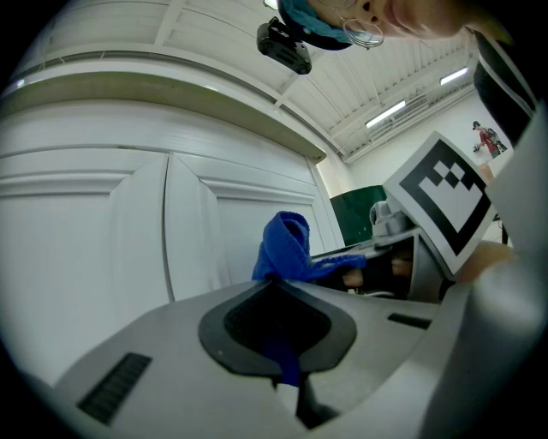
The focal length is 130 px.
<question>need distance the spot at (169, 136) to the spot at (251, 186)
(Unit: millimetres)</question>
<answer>about 122 millimeters</answer>
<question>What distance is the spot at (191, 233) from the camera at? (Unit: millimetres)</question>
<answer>about 101 millimeters</answer>
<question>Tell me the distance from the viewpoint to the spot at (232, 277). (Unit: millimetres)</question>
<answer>about 115 millimeters</answer>
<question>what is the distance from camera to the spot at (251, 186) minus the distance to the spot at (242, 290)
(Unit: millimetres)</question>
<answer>about 87 millimeters</answer>
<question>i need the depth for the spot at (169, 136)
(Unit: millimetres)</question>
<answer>about 114 millimeters</answer>
